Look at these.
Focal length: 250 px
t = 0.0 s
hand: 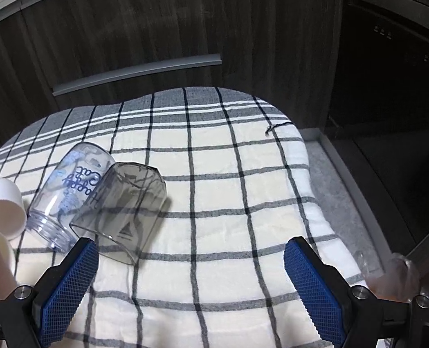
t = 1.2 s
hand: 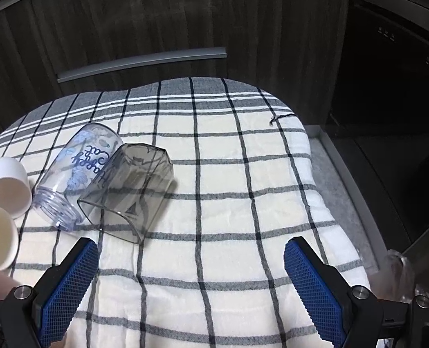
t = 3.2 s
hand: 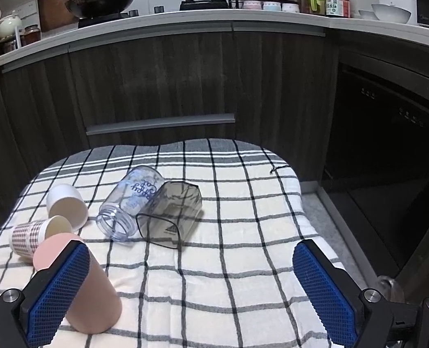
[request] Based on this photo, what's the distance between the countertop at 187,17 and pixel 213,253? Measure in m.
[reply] 0.730 m
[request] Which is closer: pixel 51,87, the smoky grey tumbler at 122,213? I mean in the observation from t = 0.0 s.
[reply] the smoky grey tumbler at 122,213
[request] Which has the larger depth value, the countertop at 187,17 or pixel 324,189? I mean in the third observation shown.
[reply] pixel 324,189
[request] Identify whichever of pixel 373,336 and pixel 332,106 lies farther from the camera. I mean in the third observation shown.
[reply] pixel 332,106
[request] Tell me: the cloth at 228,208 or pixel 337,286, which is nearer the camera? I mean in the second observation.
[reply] pixel 337,286
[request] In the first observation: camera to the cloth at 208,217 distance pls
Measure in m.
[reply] 0.270 m
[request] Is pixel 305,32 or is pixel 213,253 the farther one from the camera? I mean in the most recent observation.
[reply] pixel 305,32
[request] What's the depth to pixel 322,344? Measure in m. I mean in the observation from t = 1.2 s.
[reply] 0.162 m
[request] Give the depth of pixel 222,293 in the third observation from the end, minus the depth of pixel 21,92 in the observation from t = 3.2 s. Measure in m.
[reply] -0.559 m
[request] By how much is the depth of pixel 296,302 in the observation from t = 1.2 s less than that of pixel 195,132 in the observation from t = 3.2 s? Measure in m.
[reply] 0.766 m
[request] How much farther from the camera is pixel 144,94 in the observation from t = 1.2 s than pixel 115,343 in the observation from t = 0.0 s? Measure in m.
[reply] 0.270 m
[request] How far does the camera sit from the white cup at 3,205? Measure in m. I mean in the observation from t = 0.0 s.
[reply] 0.224 m
